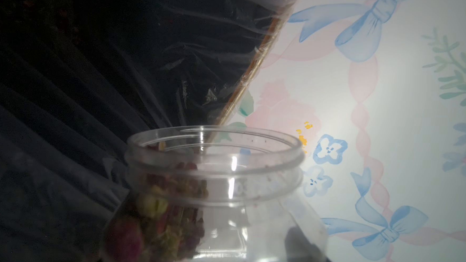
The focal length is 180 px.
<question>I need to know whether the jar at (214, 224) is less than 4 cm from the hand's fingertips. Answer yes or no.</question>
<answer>Yes</answer>
